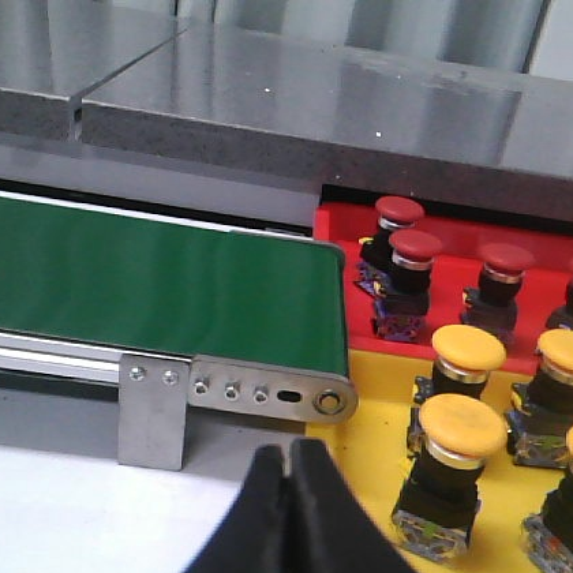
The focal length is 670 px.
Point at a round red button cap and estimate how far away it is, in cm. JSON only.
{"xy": [400, 210], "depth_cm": 50.6}
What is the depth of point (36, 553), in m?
0.29
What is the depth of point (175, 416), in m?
0.33
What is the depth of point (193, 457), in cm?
36.1
